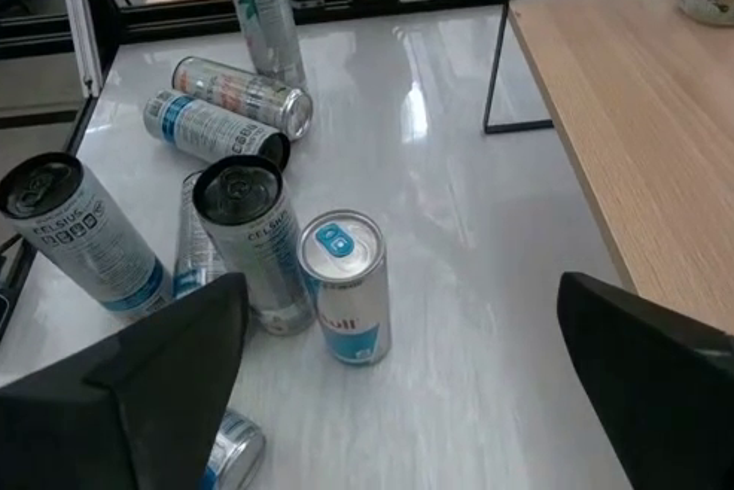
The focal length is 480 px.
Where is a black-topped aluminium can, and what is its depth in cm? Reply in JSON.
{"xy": [55, 201], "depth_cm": 29.2}
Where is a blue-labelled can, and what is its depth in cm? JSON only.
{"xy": [343, 264], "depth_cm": 27.6}
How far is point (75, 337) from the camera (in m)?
0.41
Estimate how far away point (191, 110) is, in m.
0.48
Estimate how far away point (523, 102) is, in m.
0.54
